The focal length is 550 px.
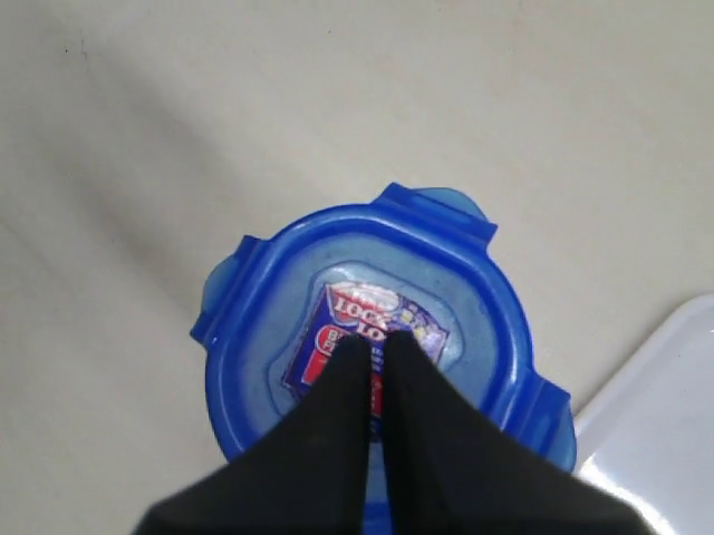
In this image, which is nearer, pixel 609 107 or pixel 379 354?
pixel 379 354

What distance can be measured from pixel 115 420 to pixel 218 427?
0.226 m

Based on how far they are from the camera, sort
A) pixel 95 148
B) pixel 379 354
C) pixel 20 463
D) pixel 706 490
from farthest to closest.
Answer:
pixel 95 148 > pixel 20 463 > pixel 706 490 > pixel 379 354

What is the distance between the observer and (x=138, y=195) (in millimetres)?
378

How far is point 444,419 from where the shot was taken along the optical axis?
0.260ft

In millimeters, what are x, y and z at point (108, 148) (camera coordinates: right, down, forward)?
(-175, -68, 393)

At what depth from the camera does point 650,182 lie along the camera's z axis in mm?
325

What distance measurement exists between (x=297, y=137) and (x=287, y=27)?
0.089m

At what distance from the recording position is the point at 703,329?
0.972 ft

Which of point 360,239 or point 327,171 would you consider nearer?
point 360,239

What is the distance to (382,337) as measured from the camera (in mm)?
146

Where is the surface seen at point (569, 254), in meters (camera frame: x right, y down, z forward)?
(0.124, 0.006, 0.321)

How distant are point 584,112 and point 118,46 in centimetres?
33.5

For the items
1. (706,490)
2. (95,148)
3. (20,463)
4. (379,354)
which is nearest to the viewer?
(379,354)

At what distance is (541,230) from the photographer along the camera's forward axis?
1.075 feet

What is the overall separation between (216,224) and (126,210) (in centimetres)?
6.7

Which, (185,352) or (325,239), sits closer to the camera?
(325,239)

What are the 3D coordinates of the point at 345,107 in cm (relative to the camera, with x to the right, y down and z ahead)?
(-0.7, -9.3, 37.2)

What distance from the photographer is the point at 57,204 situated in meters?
0.387

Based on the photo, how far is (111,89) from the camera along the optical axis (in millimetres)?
407

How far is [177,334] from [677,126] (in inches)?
12.97

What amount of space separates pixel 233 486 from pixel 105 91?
0.411 metres

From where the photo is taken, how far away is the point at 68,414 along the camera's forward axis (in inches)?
13.47
